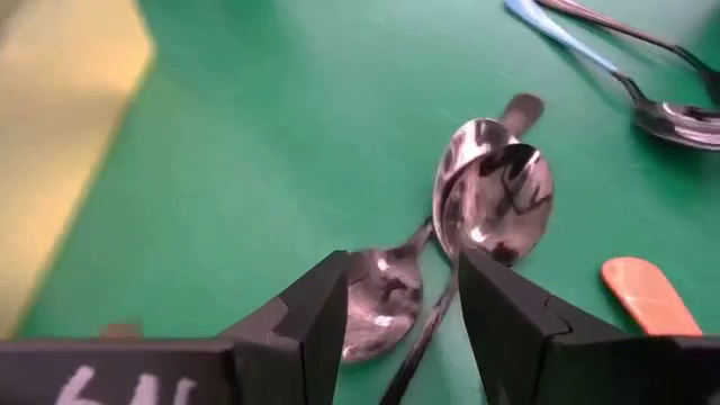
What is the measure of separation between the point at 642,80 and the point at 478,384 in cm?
19.9

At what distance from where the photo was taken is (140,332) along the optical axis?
145mm

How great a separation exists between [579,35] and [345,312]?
23.8cm

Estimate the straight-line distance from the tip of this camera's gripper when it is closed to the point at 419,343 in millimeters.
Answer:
45

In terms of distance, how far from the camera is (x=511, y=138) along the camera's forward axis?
15.2 centimetres

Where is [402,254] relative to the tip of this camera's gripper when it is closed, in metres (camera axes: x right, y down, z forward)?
(0.006, 0.002, 0.042)

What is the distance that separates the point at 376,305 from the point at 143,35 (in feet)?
0.706

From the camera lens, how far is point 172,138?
20.1 cm

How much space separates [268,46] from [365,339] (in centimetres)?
19.8

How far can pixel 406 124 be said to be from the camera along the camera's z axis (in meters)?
0.197

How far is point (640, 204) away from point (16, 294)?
0.271 meters

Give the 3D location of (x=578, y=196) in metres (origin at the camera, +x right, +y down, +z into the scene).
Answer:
(0.101, -0.004, 0.170)

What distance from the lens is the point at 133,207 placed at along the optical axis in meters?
0.178

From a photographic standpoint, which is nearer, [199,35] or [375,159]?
[375,159]

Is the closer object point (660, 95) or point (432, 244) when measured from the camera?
point (432, 244)

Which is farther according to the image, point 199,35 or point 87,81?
point 199,35

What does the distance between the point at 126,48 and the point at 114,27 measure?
0.013 metres

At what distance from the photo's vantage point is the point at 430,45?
0.232m

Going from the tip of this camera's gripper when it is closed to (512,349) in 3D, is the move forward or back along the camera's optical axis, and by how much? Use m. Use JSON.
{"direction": "back", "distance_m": 0.034}

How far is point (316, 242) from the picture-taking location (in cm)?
16.2

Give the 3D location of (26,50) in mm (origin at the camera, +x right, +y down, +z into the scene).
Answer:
(-136, -62, 146)

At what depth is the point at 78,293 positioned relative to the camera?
15.5cm

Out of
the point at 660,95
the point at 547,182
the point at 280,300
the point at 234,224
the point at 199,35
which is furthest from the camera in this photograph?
the point at 199,35

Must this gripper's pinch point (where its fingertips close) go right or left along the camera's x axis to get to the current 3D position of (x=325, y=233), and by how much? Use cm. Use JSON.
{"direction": "left", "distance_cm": 2.7}

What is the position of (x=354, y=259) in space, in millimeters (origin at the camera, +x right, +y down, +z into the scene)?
(-3, 22, 145)

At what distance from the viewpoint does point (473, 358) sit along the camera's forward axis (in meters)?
0.133

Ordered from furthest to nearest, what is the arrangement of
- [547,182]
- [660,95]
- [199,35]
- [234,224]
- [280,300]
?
[199,35]
[660,95]
[234,224]
[547,182]
[280,300]
